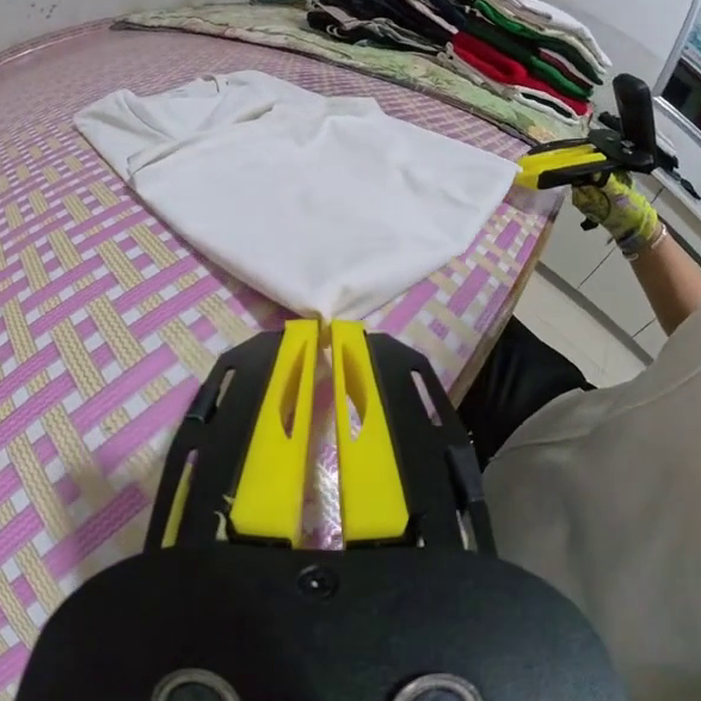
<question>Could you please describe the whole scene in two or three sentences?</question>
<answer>A person wearing a patterned glove is using hand-held grippers with yellow jaws to hold a pale garment on a table with a woven-pattern covering. Stacks of folded fabric items in various colours sit on a floral cloth at the far side. Light-coloured cabinets and a pale floor can be seen to the right.</answer>
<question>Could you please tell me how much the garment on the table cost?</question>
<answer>Sorry, the photo can't show that.</answer>
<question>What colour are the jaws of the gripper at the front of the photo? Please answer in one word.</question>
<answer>Yellow</answer>
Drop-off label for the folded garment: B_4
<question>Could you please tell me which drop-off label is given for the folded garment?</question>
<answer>B_4</answer>
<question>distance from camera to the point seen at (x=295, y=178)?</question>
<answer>27 centimeters</answer>
